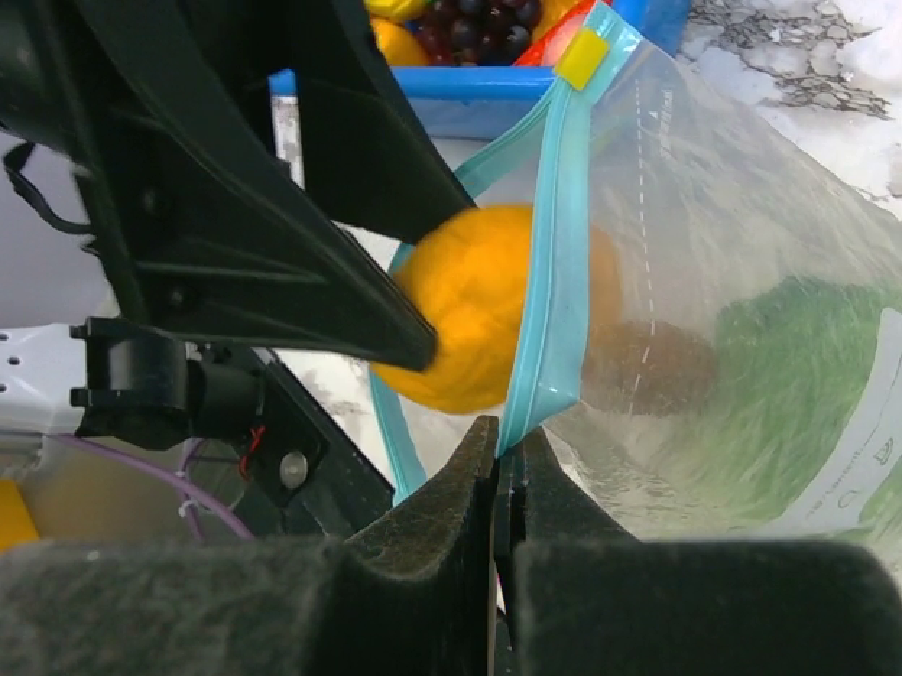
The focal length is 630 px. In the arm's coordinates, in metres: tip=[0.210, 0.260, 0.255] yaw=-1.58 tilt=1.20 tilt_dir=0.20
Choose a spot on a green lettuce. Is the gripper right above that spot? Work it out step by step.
Green lettuce: at (844, 392)
Where the gripper would land: (721, 479)
Offset right in the picture ~ 0.072 m
Offset up in the picture ~ 0.014 m
Picture right, in the arm's axes = (cos(yaw), sin(yaw)) = (cos(-1.58), sin(-1.58)) = (-0.009, -1.000)
Picture up, in the arm's axes = (-sin(yaw), cos(yaw)) = (1.000, -0.009)
Move = offset right * picture right + offset up * picture up = 0.072 * (-0.009, -1.000) + 0.014 * (1.000, -0.009) = (0.013, -0.072) m
Target = tip + move = (0.210, 0.260) + (0.013, -0.072) = (0.223, 0.188) m
Distance to move = sqrt(0.013**2 + (-0.072)**2) = 0.073 m
Lined up (within 0.02 m)? 0.073 >= 0.02, so no
